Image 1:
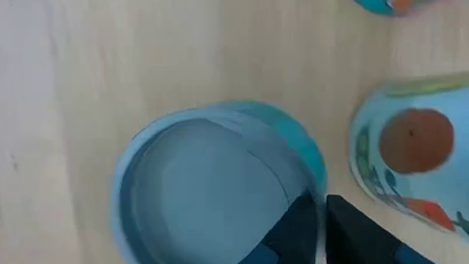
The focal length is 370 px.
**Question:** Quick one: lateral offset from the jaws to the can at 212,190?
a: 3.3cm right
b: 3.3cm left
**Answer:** b

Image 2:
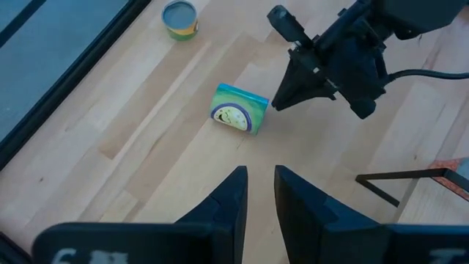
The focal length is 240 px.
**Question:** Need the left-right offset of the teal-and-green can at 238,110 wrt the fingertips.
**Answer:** 0.8cm left

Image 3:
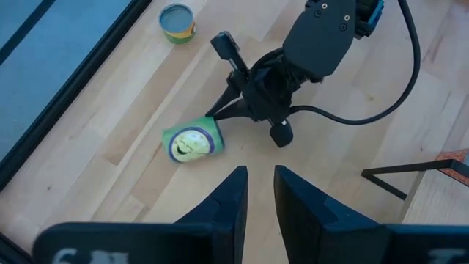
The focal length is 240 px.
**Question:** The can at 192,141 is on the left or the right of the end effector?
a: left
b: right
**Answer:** a

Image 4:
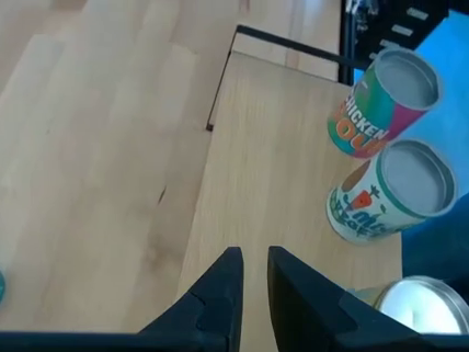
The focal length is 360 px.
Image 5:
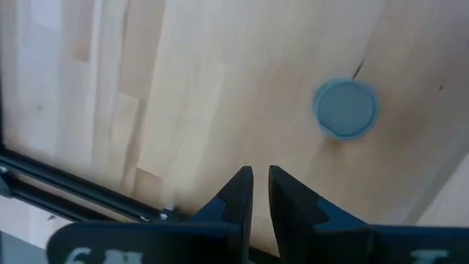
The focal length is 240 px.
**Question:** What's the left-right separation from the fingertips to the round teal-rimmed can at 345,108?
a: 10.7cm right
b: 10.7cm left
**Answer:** a

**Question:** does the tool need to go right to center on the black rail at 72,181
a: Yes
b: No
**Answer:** b

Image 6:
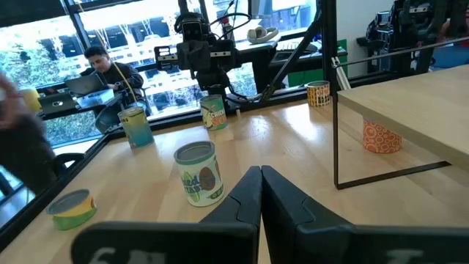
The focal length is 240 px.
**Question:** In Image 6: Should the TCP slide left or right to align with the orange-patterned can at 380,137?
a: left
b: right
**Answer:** b

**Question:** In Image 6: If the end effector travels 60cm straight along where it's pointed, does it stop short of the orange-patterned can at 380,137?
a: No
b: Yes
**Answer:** a

